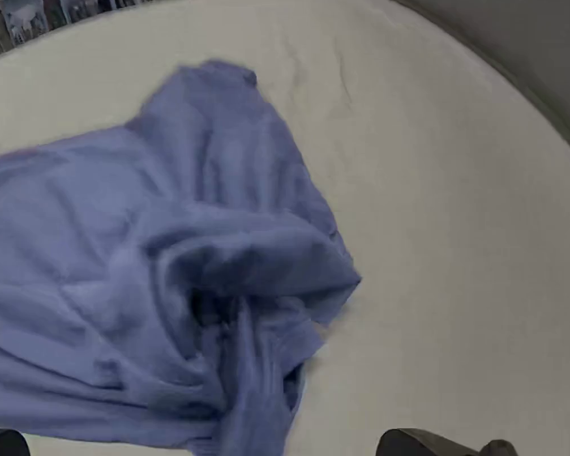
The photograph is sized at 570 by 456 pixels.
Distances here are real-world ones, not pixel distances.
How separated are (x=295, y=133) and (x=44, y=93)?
1.584 ft

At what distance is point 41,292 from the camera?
18.0cm

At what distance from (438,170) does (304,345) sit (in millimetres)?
234

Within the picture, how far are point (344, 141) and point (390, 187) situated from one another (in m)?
0.07

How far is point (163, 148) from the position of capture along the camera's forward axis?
28.9 cm

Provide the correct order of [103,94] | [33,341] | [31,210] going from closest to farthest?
[33,341], [31,210], [103,94]

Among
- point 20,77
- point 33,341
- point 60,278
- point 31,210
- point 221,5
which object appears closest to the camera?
point 33,341

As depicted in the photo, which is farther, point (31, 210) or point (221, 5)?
point (221, 5)

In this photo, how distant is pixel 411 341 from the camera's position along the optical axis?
0.20 metres

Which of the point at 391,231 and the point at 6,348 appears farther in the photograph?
the point at 391,231

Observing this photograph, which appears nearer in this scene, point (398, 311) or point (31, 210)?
point (398, 311)

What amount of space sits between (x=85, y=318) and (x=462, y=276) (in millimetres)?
272

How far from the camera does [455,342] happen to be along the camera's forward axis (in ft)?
0.65

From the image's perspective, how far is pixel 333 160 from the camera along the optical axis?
305 mm

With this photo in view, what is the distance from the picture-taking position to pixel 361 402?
170mm

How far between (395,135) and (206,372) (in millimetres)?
305

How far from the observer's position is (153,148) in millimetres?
294

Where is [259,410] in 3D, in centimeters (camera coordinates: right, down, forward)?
(-1.0, 9.5, 15.1)

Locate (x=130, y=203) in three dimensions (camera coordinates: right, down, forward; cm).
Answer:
(-12.5, -2.4, 24.4)

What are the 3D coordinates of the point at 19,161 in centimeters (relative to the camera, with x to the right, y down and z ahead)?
(-32.5, -10.2, 30.9)

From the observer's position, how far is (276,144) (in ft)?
0.90

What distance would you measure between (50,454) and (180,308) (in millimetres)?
132

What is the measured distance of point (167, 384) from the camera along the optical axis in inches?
5.73
